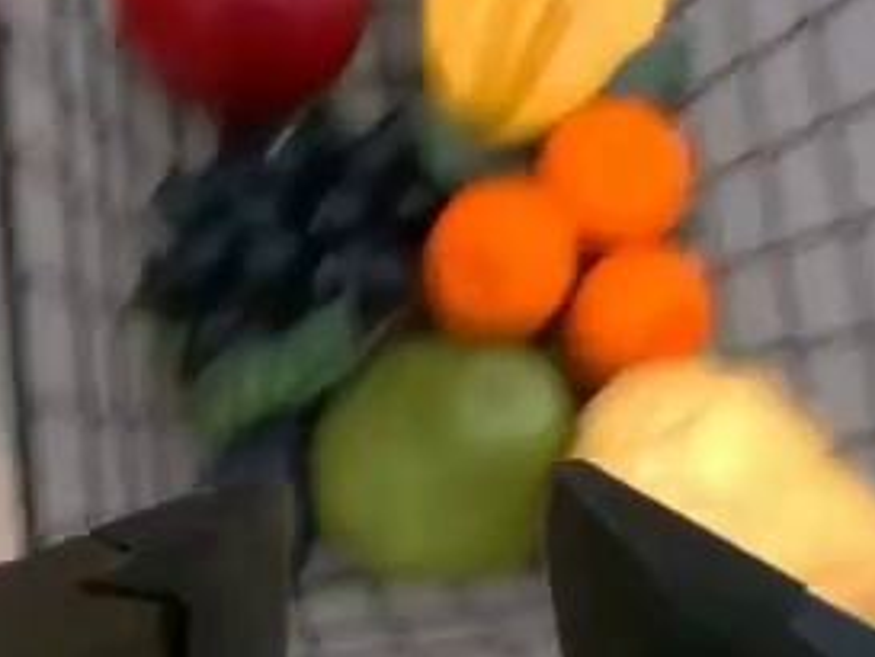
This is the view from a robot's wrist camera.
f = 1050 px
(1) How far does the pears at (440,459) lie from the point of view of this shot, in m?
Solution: 0.288 m
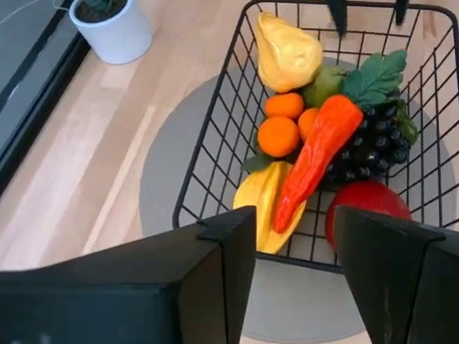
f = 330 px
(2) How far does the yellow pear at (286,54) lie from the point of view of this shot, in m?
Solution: 0.346 m
